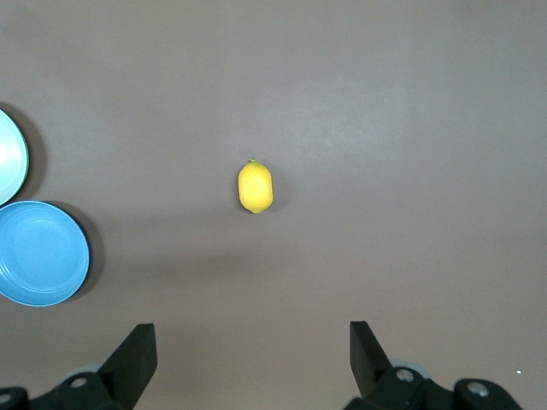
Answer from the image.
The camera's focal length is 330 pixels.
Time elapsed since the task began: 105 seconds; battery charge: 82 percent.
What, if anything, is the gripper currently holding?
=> Nothing
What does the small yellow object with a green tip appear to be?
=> A lemon
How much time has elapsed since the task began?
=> 105 seconds have elapsed since the task began.
Could you figure out which of the point at x=377, y=191 and the point at x=137, y=348 is farther away? Use a full sentence.
=> Of the two, the point at x=377, y=191 and the point at x=137, y=348, the farther is the point at x=377, y=191.
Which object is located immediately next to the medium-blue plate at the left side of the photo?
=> A pale turquoise plate, partly out of view
